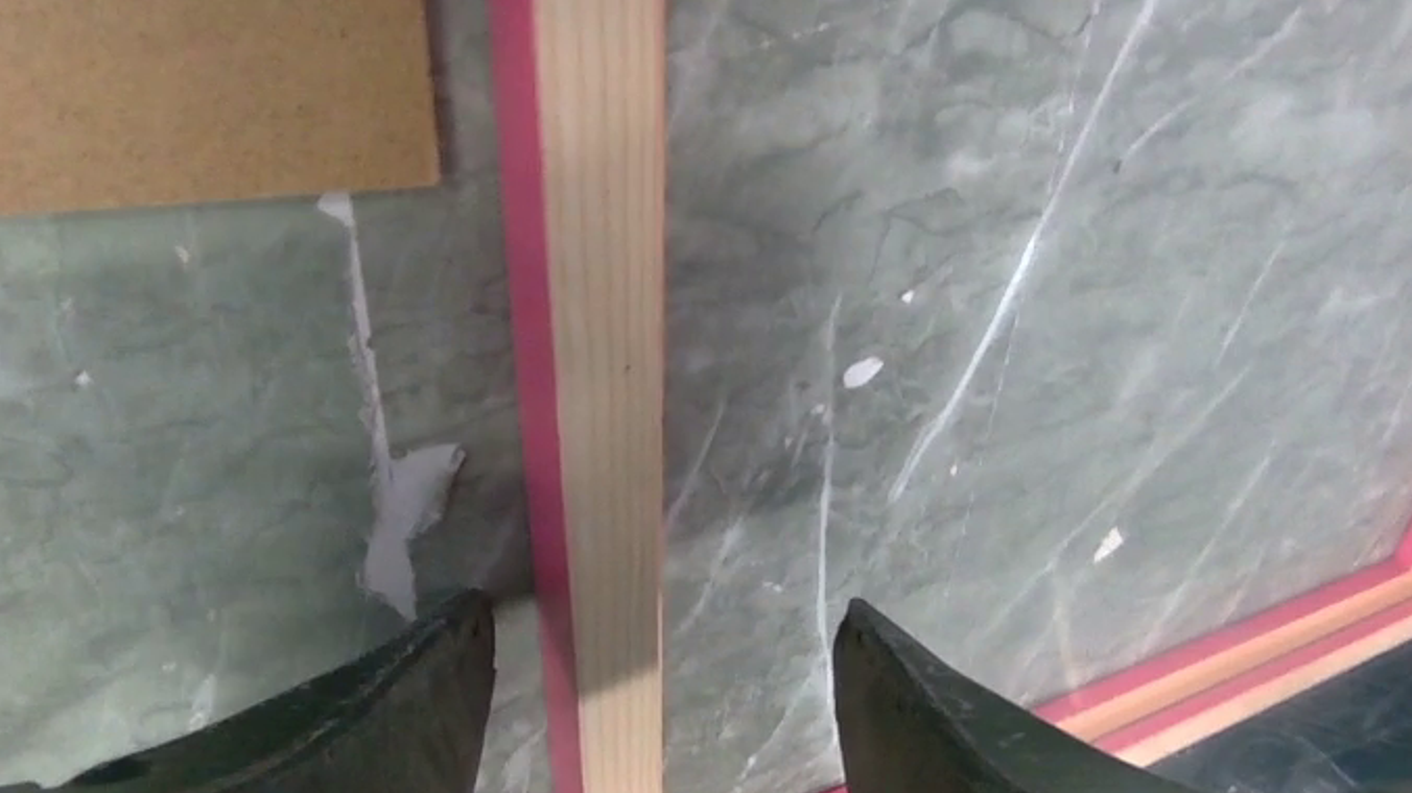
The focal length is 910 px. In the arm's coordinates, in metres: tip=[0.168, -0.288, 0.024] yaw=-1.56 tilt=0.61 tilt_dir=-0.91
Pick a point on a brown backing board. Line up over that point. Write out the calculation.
Brown backing board: at (3, 103)
Going straight down, the gripper lands at: (649, 594)
Error right in the image: about -0.067 m
Error up in the image: about 0.080 m
Image right, in the arm's axes = (cos(yaw), sin(yaw)) = (cos(-1.56), sin(-1.56)) = (0.011, -1.000)
Image up, in the arm's axes = (-sin(yaw), cos(yaw)) = (1.000, 0.011)
Move = error right * image right + error up * image up = -0.067 * (0.011, -1.000) + 0.080 * (1.000, 0.011) = (0.079, 0.068) m
Goal = tip + move = (0.168, -0.288) + (0.079, 0.068) = (0.247, -0.220) m
Length of the move = sqrt(0.079^2 + 0.068^2) = 0.104 m
Lined up before the move (within 0.02 m)? 0.104 >= 0.02, so no
